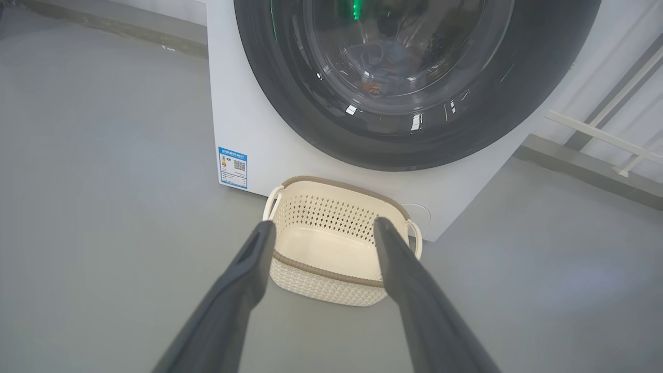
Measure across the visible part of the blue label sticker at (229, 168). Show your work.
Physical span: about 7.0 cm
Edge pixels: (218, 168), (247, 168)
Span in pixels = 247 - 218 = 29 px
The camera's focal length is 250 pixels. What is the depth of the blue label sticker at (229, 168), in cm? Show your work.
Distance = focal length * physical span / span in pixels = 250 * 7.0 / 29 = 60.3 cm
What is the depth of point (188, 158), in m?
0.67
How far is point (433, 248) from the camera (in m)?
0.65
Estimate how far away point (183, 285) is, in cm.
44.2
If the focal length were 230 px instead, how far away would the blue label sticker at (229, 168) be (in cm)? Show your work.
Distance = focal length * physical span / span in pixels = 230 * 7.0 / 29 = 55.5 cm
